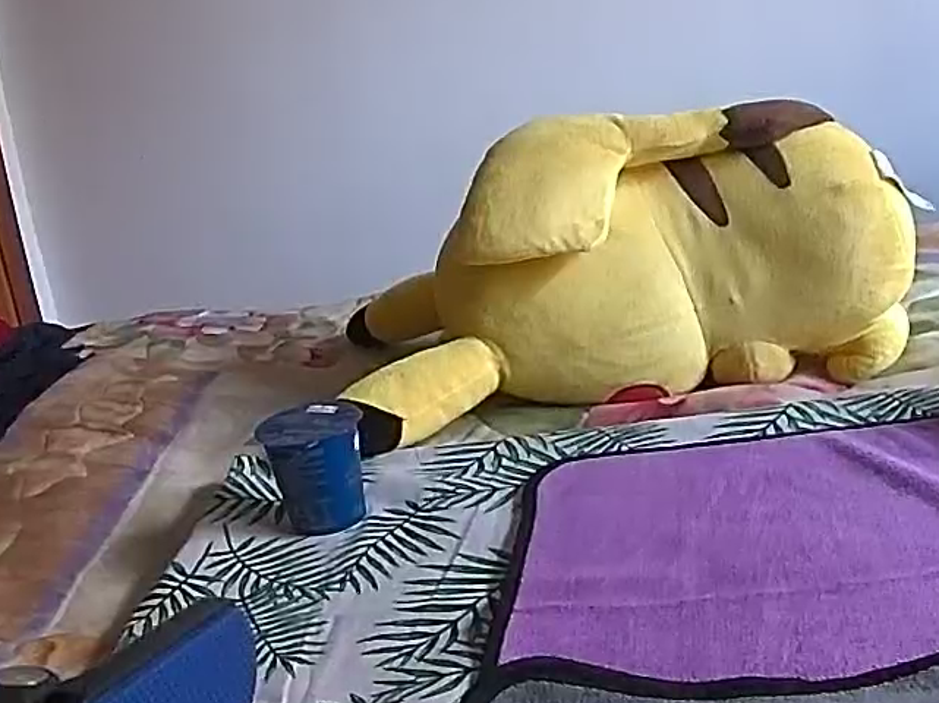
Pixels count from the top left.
Question: Rotate this picture by 180°. Which side is the yellow plush toy on relative to the blue cup, left or right?
Answer: left

Question: To crop the blue cup out of the photo while keeping the yellow plush toy, which edge should you trim from: bottom or top?
Answer: bottom

Question: If the photo were rotated 180 degrees, which side of the yellow plush toy would the blue cup be on, right or left?
Answer: right

Question: After mirroring the image left-to-right, which would appear higher, the yellow plush toy or the blue cup?
Answer: the yellow plush toy

